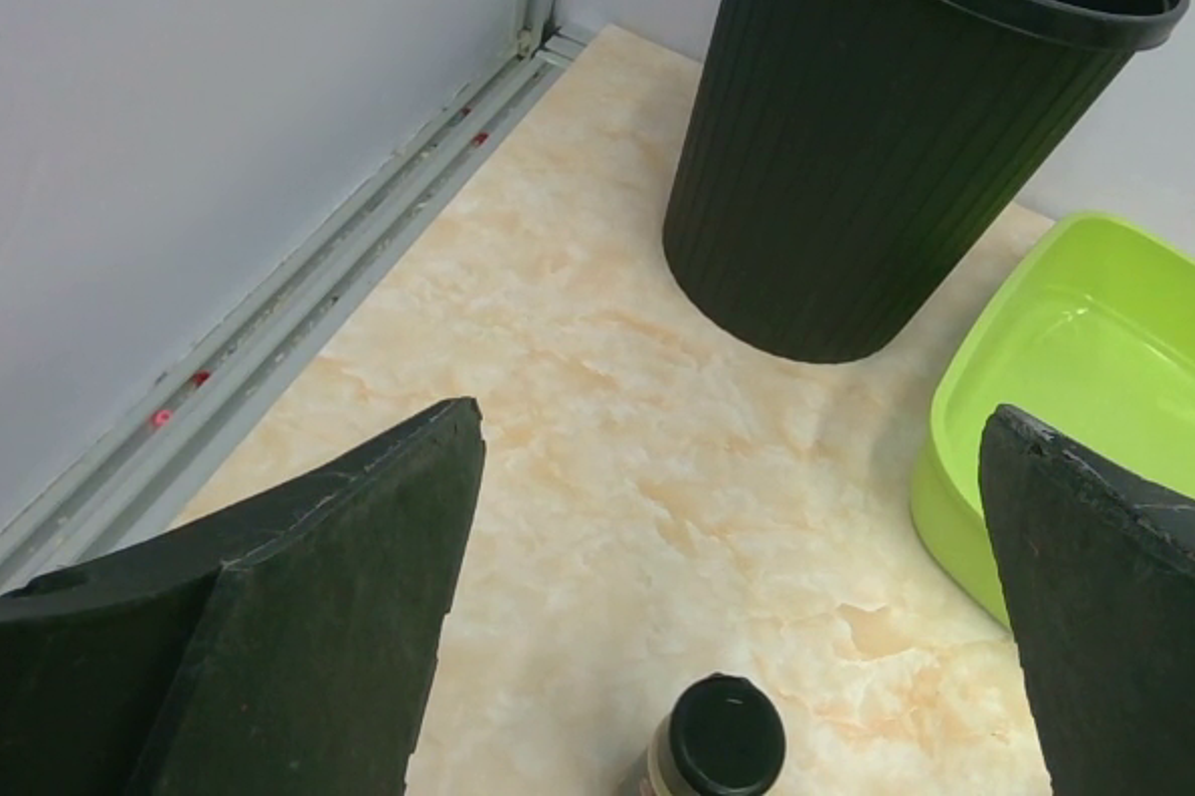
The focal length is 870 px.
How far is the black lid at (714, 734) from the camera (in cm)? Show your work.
Actual span ≈ 3.9 cm
Edges: (668, 734), (783, 734)
Span in the image = 783 - 668 = 115 px
Distance = focal length × actual span / span in the image = 870 × 3.9 / 115 = 29.5 cm
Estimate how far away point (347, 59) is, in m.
0.529
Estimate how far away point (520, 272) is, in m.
0.539
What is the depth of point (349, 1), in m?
0.502
